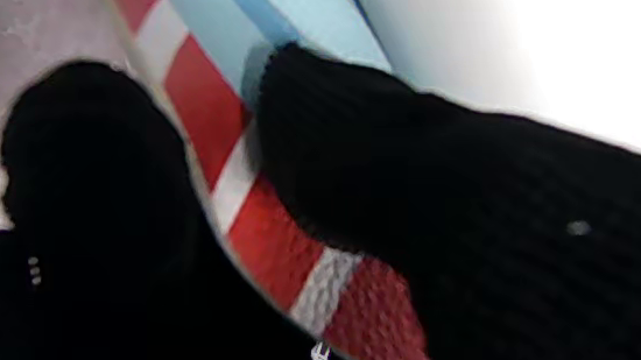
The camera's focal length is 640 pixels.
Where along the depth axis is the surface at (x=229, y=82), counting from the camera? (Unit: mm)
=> 110 mm.
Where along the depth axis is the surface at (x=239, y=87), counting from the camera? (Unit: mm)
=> 111 mm.
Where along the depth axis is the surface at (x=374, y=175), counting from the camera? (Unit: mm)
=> 83 mm.
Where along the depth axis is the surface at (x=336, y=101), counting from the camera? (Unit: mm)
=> 97 mm.
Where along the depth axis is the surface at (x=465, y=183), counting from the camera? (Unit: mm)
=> 73 mm.
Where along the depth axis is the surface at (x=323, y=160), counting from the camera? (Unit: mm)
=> 92 mm.
